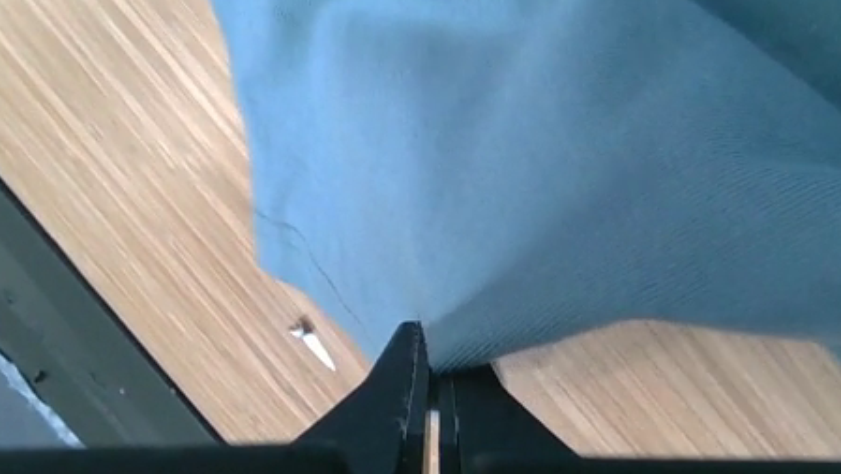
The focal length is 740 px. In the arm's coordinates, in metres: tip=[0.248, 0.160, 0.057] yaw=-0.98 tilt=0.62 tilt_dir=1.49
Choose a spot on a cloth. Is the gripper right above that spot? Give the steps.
Cloth: pixel (583, 66)
Spot straight below the gripper: (526, 248)
Error right in the picture ≈ 0.018 m
Error up in the picture ≈ 0.054 m
Picture right, in the arm's axes = (cos(yaw), sin(yaw)) = (cos(-0.98), sin(-0.98)) = (0.557, -0.830)
Picture up, in the arm's axes = (-sin(yaw), cos(yaw)) = (0.830, 0.557)
Move = error right * picture right + error up * picture up = 0.018 * (0.557, -0.830) + 0.054 * (0.830, 0.557) = (0.055, 0.015) m
New position = tip + move = (0.248, 0.160) + (0.055, 0.015) = (0.303, 0.175) m
Length of the move = sqrt(0.055^2 + 0.015^2) = 0.057 m
Lined up (within 0.02 m)? 0.057 >= 0.02, so no
